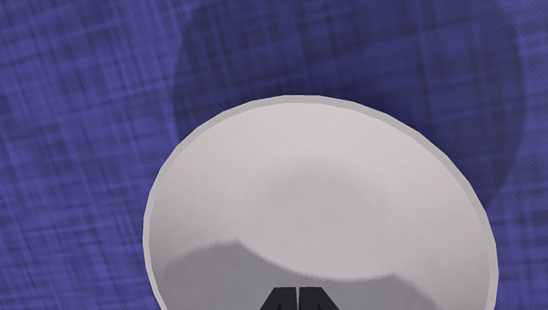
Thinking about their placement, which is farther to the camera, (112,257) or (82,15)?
(112,257)

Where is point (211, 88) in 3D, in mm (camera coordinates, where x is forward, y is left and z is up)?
(223, 29, 31)

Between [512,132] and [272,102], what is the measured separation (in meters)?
0.10

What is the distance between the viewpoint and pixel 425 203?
0.20 metres

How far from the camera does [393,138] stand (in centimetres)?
18.6

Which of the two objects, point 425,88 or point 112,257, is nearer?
point 425,88

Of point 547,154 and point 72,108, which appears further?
point 72,108

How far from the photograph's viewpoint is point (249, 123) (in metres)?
0.20

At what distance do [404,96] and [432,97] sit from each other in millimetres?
12

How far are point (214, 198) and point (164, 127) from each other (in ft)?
0.14

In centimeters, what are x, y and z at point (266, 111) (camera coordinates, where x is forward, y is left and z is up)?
(19.0, 0.3, 1.7)

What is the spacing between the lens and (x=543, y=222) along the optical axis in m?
0.20

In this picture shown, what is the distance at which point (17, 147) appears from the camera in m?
0.26

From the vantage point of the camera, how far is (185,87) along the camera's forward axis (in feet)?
0.74

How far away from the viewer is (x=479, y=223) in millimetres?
176

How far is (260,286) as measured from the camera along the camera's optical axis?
0.24 meters

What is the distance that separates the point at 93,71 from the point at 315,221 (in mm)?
132

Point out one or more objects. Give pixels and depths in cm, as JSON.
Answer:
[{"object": "bowl", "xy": [316, 214], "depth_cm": 22.5}]
